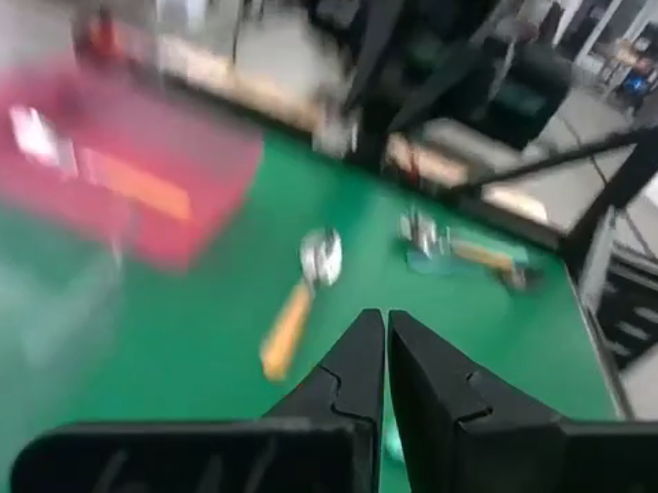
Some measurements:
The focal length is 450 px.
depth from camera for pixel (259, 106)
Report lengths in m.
0.731

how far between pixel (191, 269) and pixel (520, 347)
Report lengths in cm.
35.9

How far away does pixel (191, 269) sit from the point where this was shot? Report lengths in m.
0.419

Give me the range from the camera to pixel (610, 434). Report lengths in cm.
3.4

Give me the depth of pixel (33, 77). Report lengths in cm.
47.7

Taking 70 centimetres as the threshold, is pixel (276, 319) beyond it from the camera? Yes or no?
no

